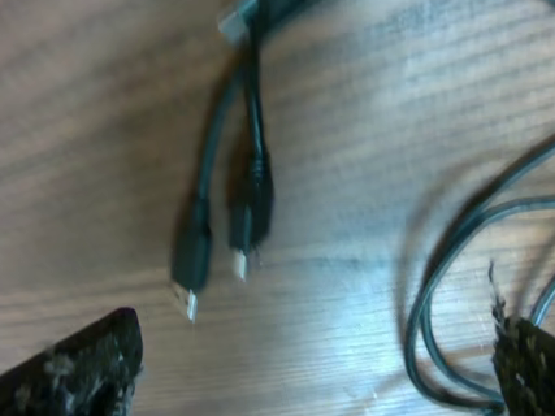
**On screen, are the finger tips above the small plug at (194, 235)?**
No.

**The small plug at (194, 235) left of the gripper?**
Yes

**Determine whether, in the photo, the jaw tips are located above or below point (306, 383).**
The jaw tips appear above point (306, 383) in the photo.

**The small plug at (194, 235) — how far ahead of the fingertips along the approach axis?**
62 mm in the pointing direction.

